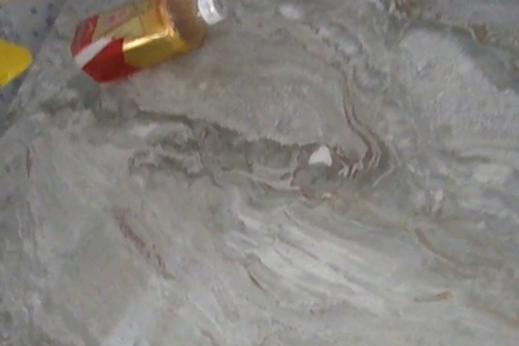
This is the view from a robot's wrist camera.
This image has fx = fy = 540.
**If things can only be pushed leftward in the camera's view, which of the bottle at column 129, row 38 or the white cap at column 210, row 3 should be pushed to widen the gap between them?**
The bottle.

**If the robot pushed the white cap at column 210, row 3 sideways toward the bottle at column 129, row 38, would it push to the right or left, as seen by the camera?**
Left.

